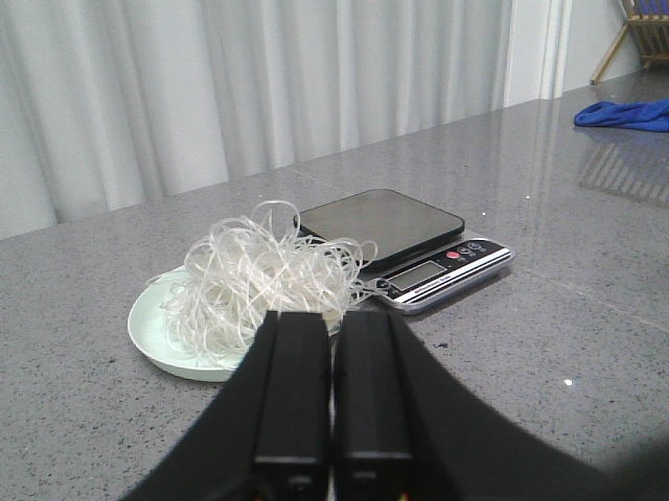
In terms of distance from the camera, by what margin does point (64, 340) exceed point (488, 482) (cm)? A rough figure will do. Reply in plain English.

Roughly 38 cm.

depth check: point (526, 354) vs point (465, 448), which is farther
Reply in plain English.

Point (526, 354) is the farther one.

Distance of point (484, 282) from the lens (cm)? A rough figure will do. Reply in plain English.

It's 47 cm away.

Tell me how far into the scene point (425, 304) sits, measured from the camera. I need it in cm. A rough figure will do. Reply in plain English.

Maybe 42 cm.

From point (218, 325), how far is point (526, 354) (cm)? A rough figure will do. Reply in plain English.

Straight line: 23 cm.

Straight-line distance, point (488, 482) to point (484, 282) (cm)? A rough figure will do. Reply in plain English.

That's roughly 43 cm.

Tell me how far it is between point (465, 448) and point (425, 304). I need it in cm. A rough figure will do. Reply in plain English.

About 36 cm apart.

